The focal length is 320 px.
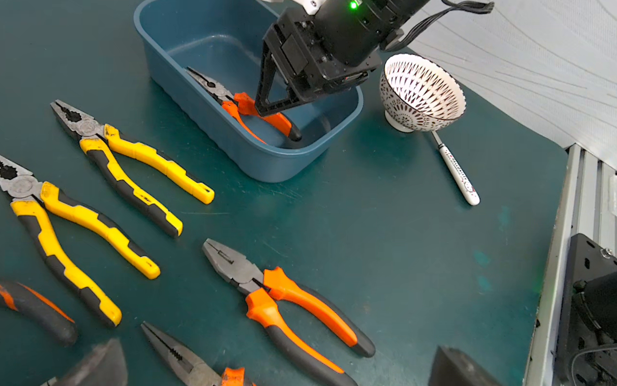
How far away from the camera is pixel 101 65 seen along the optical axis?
0.35 meters

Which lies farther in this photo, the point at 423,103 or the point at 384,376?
the point at 423,103

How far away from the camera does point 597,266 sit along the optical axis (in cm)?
42.0

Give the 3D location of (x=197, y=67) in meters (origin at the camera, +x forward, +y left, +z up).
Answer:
(0.388, 0.138, 0.146)

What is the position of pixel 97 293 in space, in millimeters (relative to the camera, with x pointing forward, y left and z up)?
(221, 151, -67)

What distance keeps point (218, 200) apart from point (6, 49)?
0.922 ft

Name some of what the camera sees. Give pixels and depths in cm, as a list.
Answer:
- white patterned bowl (422,95): 47.0 cm

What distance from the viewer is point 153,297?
0.25 m

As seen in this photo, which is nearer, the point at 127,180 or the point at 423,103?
the point at 127,180

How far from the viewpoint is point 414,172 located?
42.0 centimetres

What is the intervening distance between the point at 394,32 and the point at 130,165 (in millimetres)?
255

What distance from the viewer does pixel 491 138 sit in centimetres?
51.4

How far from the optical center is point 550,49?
52.8 cm

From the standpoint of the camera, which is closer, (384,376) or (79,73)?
(384,376)

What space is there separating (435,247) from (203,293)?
0.25 metres

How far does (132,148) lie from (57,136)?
73 millimetres

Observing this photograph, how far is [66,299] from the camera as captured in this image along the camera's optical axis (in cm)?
22.5

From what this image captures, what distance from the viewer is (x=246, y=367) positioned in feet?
0.81
